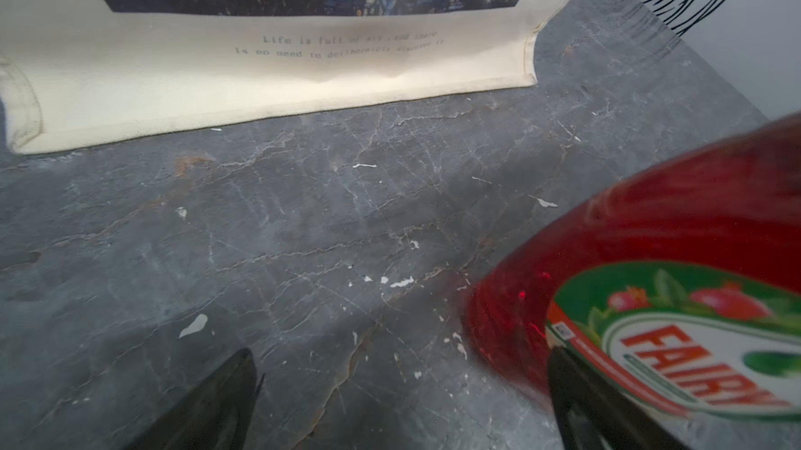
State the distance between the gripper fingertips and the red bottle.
77 millimeters.
